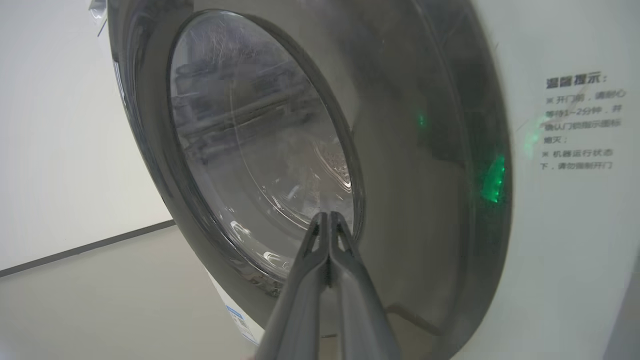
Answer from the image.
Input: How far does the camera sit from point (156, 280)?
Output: Approx. 0.999 metres
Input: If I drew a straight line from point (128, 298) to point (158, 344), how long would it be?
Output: Approx. 0.381 metres
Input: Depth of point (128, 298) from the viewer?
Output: Approx. 0.933 metres
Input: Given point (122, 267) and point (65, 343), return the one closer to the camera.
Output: Point (65, 343)
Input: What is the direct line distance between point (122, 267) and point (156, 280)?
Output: Approx. 0.325 metres
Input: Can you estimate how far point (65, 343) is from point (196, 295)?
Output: Approx. 0.448 metres
